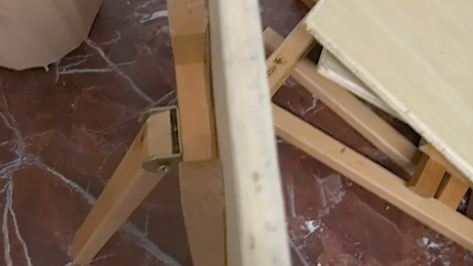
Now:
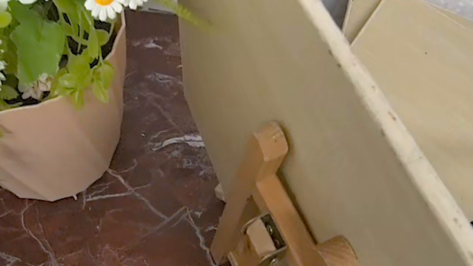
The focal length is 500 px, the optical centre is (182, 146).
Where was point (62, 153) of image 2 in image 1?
[36, 7]
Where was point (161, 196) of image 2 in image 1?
[148, 76]
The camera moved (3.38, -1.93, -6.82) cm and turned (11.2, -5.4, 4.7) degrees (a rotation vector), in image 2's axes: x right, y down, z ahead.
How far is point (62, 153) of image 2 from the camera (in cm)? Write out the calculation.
Match in image 1: (36, 7)
Lens distortion: small, but non-square pixels can throw off triangulation
Estimated depth ≈ 45.4 cm
